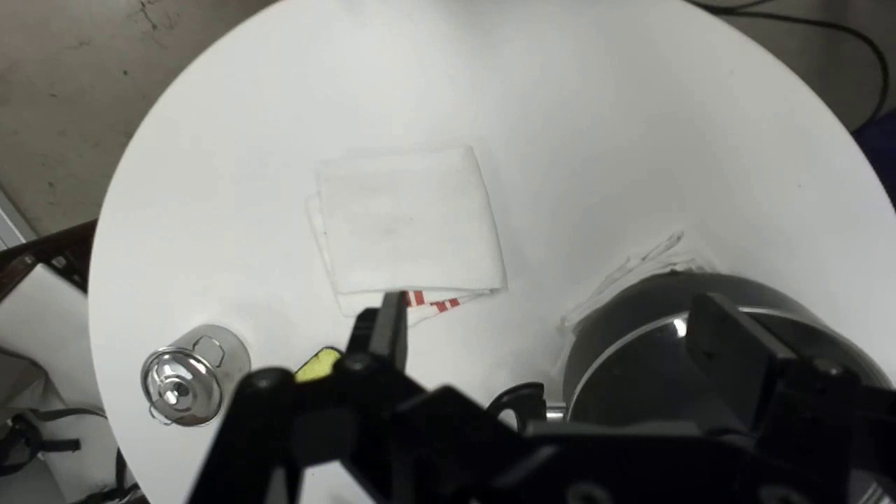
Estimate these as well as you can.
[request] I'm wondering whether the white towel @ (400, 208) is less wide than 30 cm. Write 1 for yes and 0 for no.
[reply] 1
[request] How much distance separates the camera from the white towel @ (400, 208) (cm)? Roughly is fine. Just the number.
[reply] 52
